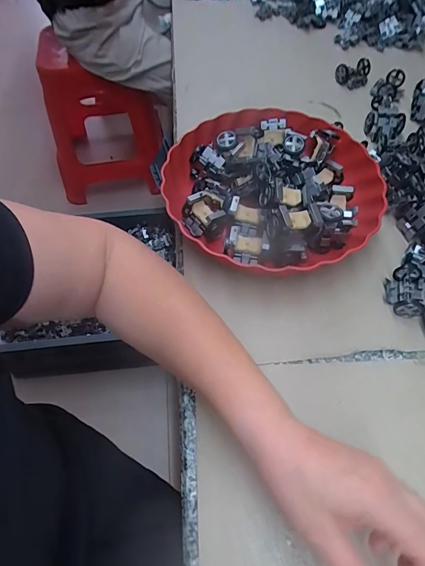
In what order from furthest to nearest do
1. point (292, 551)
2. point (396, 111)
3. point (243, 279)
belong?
point (396, 111)
point (243, 279)
point (292, 551)

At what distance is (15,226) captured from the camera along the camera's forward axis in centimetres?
22.8

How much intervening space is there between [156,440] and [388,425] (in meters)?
0.72

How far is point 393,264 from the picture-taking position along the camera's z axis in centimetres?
41.3

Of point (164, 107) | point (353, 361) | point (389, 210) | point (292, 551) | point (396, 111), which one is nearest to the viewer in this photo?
point (292, 551)

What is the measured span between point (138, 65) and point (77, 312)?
102.0cm

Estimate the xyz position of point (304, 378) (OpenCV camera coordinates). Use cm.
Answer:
(8.8, 9.1, 35.4)

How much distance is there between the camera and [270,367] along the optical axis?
1.175 feet

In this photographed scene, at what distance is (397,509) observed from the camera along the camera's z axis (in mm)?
222

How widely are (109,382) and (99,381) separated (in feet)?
0.11

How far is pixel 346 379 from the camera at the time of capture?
13.94 inches

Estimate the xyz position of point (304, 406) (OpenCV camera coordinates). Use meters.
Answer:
(0.085, 0.115, 0.346)

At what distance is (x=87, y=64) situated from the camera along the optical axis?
4.351 feet

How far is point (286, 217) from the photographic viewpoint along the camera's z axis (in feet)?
1.20

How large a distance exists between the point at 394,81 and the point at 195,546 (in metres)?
0.66

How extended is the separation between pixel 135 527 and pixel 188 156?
43.7cm

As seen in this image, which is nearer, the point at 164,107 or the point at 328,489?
the point at 328,489

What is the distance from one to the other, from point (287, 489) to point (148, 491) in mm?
277

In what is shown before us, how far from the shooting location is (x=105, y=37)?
112.9 centimetres

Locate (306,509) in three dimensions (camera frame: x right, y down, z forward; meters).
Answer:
(0.058, 0.139, 0.227)

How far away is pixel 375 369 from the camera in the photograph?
1.175 feet

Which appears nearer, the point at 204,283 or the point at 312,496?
the point at 312,496

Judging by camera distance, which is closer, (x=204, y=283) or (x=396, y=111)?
(x=204, y=283)
